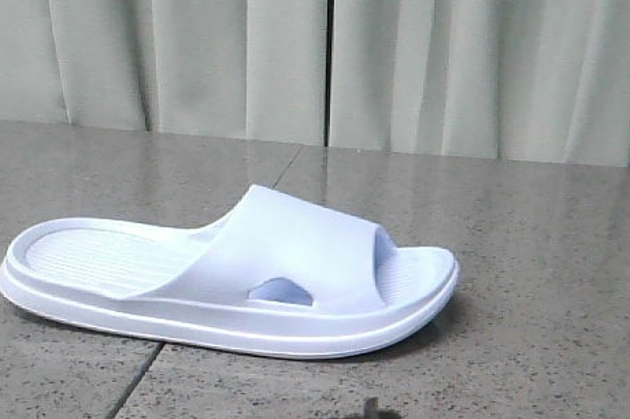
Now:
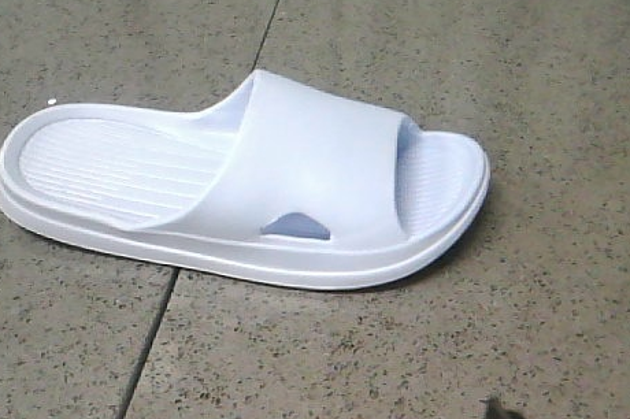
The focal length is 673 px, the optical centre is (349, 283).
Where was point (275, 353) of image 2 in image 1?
[255, 403]
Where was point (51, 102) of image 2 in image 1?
hidden
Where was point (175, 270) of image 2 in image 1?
[161, 344]
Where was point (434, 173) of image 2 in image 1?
[409, 271]
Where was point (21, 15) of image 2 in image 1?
[43, 192]
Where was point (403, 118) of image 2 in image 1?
[379, 227]
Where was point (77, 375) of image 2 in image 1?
[49, 415]
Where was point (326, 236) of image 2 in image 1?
[309, 302]
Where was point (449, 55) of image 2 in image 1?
[419, 223]
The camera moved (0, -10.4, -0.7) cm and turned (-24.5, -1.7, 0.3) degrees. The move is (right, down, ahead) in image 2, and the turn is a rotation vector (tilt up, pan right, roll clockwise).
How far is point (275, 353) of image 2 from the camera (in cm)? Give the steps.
Match in image 1: (255, 403)
Lens distortion: small
With the camera's turn undone = (255, 403) rotated by (24.5, 1.7, -0.3) degrees = (274, 111)
Disparity in y = 111 - 353 = -242 px
Pixels from centre = 111 - 283 = -172 px
Depth = (focal length * move down - pixels from centre * move ahead) / disparity = (673 * (-10.4) - (-172) * (-0.7)) / (-242) = (-6999.2 - 120.4) / (-242) = -7119.6 / (-242) = 29.4 cm
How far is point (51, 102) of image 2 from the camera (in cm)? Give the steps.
Match in image 1: hidden, so can't triangulate
Depth by eye ~ 41.2 cm
